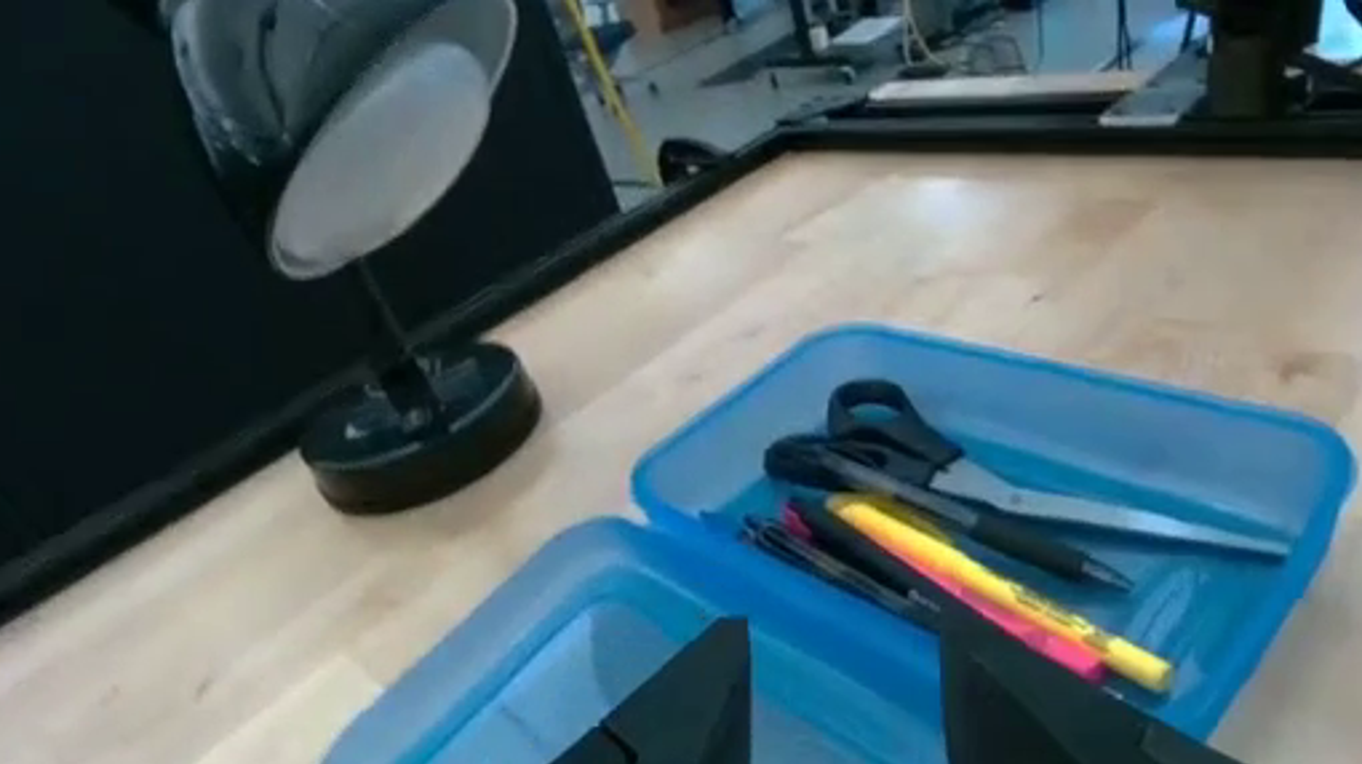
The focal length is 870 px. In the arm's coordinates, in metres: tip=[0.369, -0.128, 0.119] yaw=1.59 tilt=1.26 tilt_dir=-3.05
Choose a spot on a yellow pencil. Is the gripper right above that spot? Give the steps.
Yellow pencil: at (874, 519)
Going straight down, the gripper lands: below the image
Error right in the image ≈ 0.006 m
Error up in the image ≈ 0.162 m
Image right, in the arm's axes = (cos(yaw), sin(yaw)) = (cos(1.59), sin(1.59)) = (-0.019, 1.000)
Image up, in the arm's axes = (-sin(yaw), cos(yaw)) = (-1.000, -0.019)
Move = error right × image right + error up × image up = 0.006 × (-0.019, 1.000) + 0.162 × (-1.000, -0.019) = (-0.162, 0.003) m
Goal = tip + move = (0.369, -0.128) + (-0.162, 0.003) = (0.207, -0.125) m
Distance to move = √((-0.162)² + 0.003²) = 0.162 m
Lined up (within 0.02 m)? 0.162 ≥ 0.02, so no
